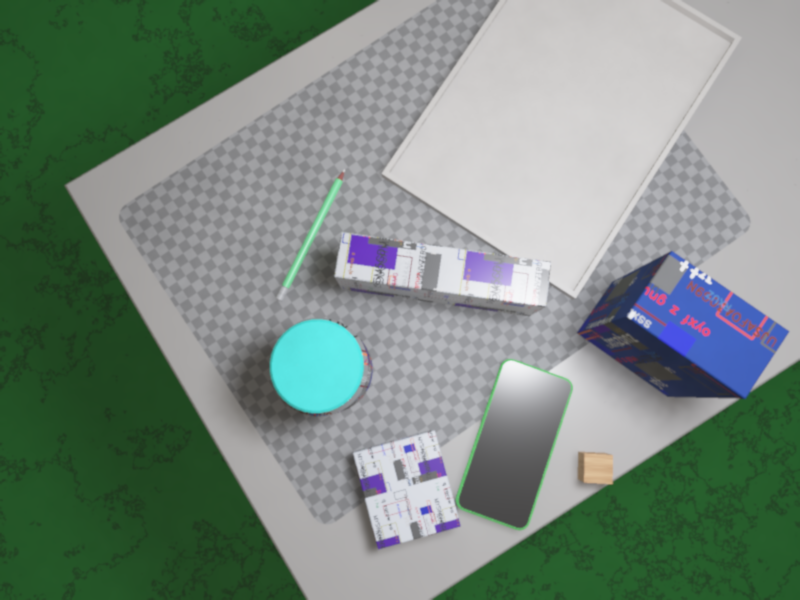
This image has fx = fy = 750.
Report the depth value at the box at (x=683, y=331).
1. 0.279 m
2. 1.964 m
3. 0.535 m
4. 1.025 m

3

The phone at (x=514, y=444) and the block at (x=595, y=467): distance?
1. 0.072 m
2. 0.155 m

1

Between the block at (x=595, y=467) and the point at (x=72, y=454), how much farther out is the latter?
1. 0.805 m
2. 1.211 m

1

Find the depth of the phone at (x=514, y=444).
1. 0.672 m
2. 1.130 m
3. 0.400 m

1

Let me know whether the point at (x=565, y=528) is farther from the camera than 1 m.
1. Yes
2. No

1

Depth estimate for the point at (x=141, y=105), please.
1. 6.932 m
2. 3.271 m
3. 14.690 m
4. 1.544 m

4

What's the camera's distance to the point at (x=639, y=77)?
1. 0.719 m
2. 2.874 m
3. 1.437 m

1

